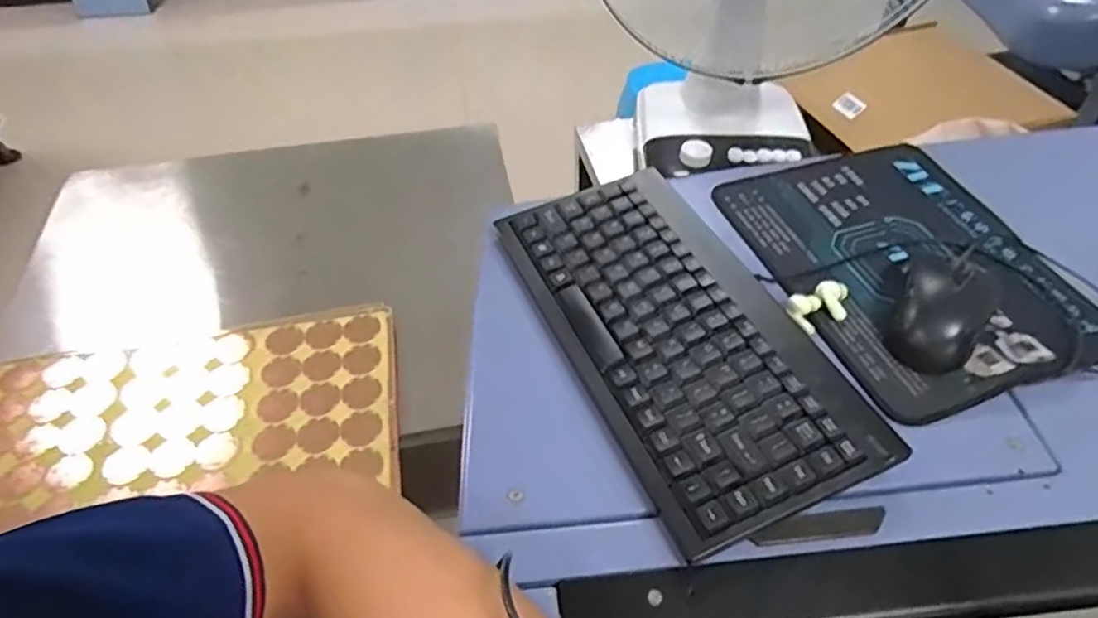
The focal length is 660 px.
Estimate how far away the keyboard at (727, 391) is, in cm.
45.6
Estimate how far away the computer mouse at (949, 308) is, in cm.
46.0
